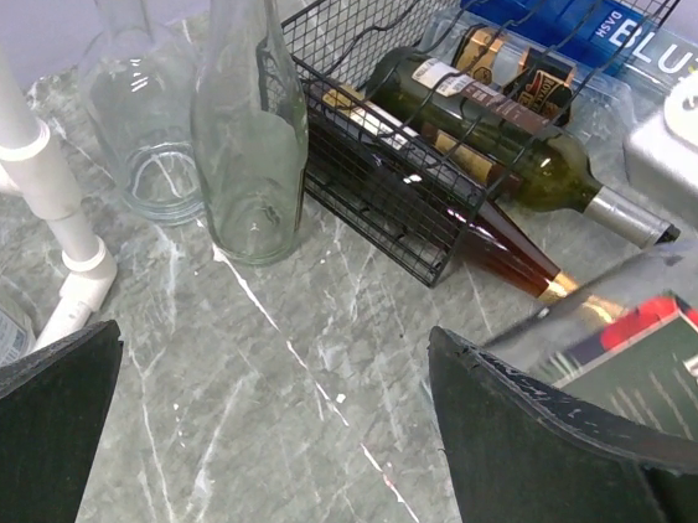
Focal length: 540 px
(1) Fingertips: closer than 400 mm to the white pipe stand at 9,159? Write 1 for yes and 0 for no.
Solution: 1
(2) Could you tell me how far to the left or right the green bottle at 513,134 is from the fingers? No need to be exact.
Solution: 7 in to the right
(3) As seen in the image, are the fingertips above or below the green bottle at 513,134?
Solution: below
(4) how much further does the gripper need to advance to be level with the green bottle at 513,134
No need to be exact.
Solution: 12 in
